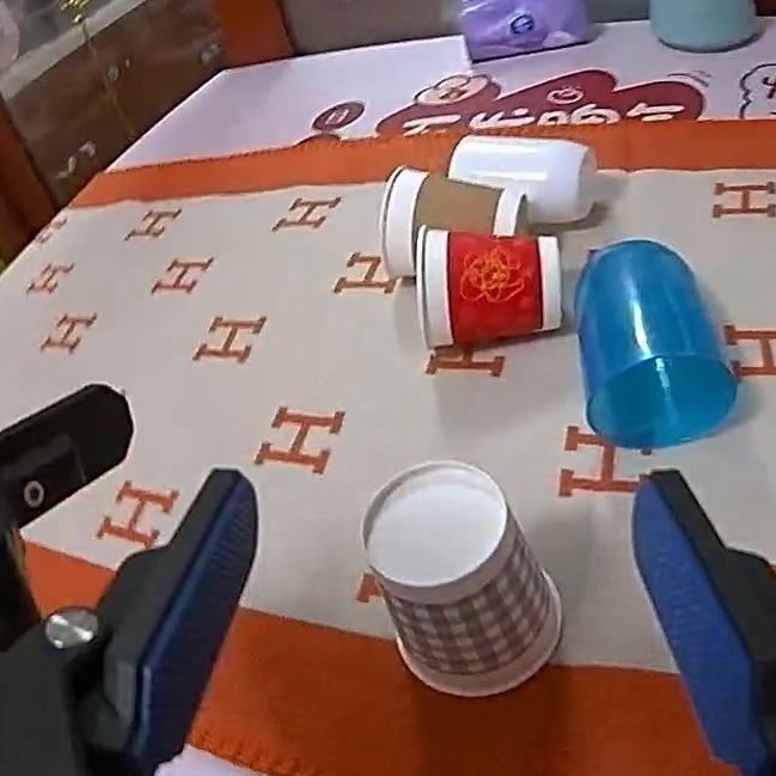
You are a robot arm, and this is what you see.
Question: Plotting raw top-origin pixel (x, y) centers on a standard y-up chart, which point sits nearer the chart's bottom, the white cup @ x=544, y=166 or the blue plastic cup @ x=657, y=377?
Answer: the white cup

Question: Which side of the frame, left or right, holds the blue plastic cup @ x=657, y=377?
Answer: right

